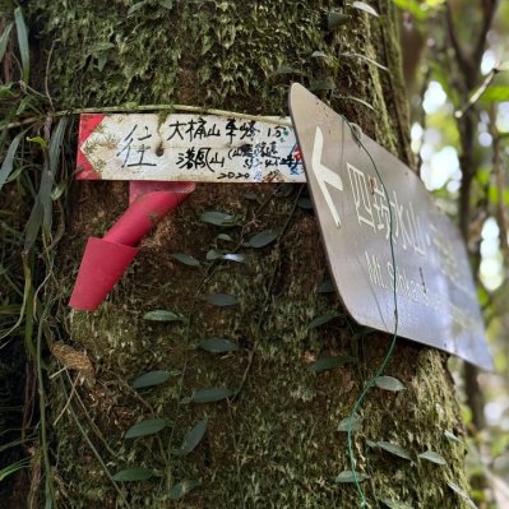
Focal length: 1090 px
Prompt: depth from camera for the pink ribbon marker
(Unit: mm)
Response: 744 mm

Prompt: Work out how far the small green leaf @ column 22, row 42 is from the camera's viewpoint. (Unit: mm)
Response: 804 mm

